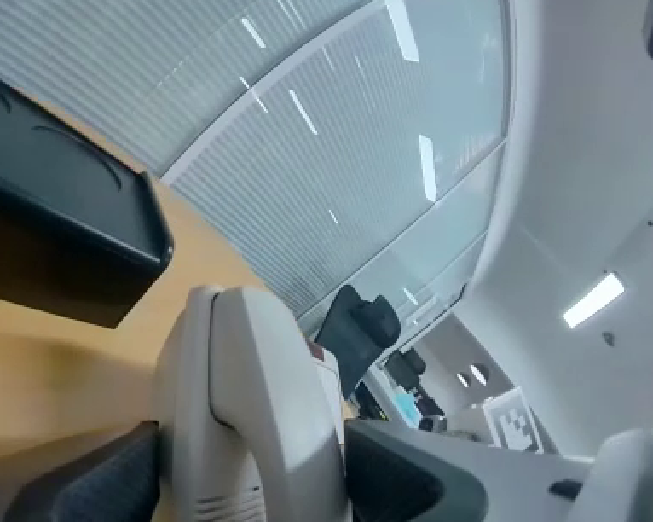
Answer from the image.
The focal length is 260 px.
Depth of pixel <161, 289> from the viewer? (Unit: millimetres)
~233 millimetres
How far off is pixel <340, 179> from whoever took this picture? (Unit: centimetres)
~101.4 centimetres
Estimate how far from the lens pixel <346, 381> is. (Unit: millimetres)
~1220 millimetres
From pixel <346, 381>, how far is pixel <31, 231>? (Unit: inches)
~52.2 inches
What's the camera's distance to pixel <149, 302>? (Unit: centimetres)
~19.9 centimetres
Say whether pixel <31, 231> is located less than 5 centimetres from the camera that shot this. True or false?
false
